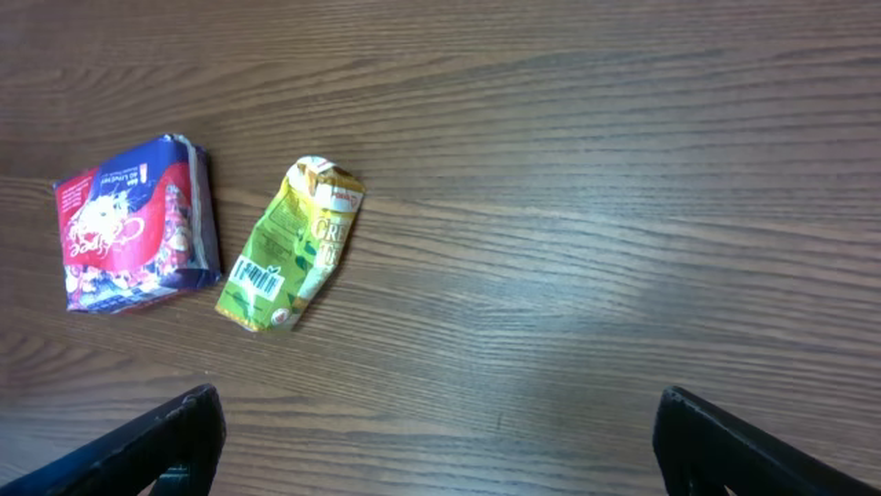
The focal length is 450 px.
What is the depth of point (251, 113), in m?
0.406
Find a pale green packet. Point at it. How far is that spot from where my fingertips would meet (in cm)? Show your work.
Where the fingertips would meet: at (435, 409), depth ≈ 9.5 cm
Pale green packet: at (289, 259), depth ≈ 33.1 cm
Forward = object depth - fingertip depth = 33.1 - 9.5 = 23.6 cm
Right of the fingertips ≈ -10.8 cm
Down from the fingertips ≈ -2.4 cm
Total distance = √(forward² + right² + down²) = √(23.6² + (-10.8)² + (-2.4)²) = 26.1 cm
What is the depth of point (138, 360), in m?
0.404
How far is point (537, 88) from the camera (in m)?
0.335
